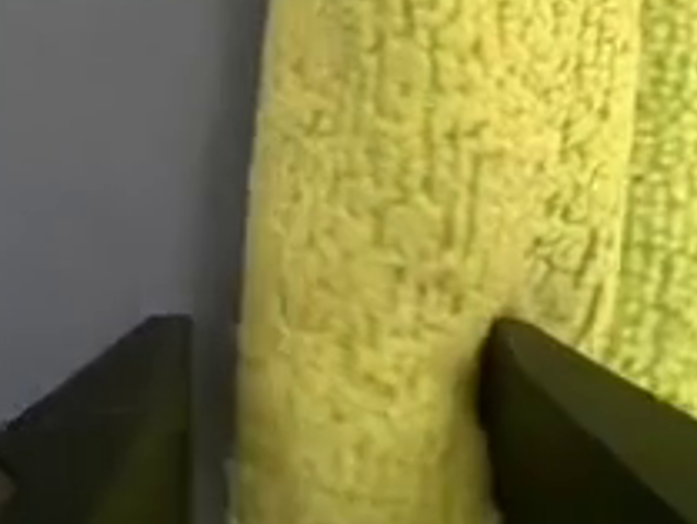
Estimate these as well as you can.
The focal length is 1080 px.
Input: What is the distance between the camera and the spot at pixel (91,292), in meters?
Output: Looks like 0.113 meters.
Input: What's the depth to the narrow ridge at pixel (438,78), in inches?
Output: Maybe 3.9 inches.
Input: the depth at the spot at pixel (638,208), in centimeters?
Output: Around 11.6 centimeters.
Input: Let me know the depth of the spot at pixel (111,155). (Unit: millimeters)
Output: It's 114 millimeters away.
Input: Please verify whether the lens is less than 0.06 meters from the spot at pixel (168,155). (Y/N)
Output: N.
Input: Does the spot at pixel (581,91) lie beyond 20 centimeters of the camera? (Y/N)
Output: N.
